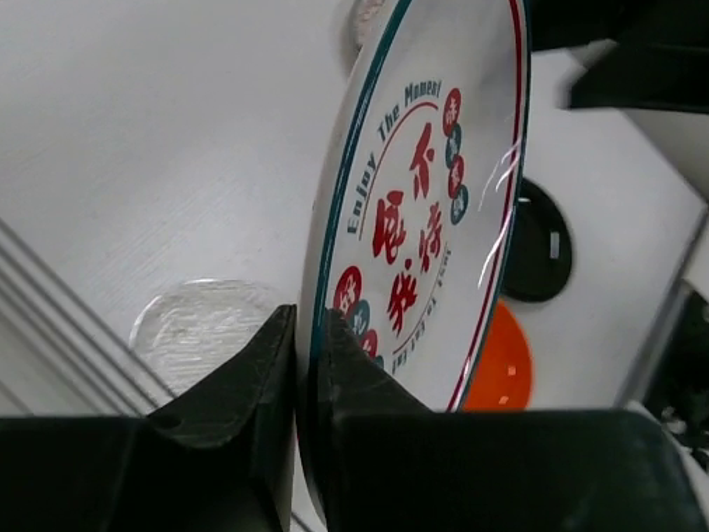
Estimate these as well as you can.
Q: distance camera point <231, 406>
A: 8.0 cm
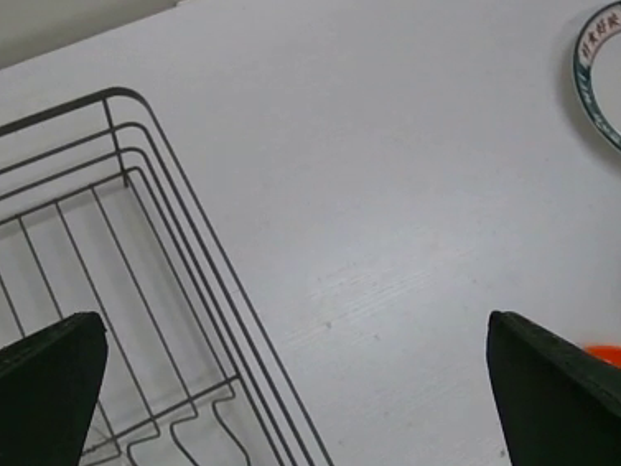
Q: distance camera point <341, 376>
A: 51.5 cm
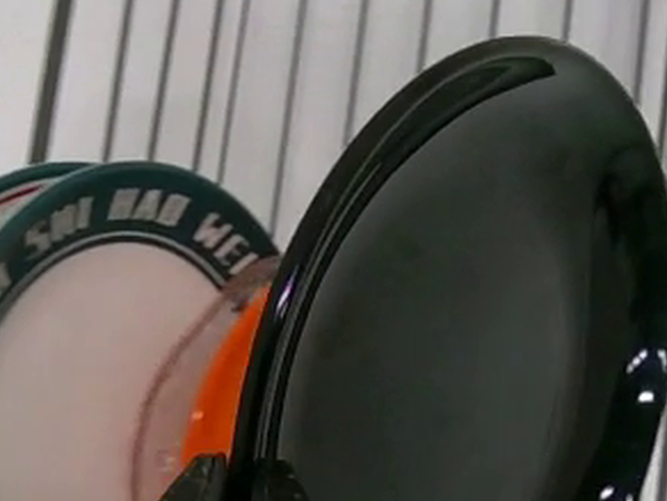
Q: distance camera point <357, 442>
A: 15.8 cm
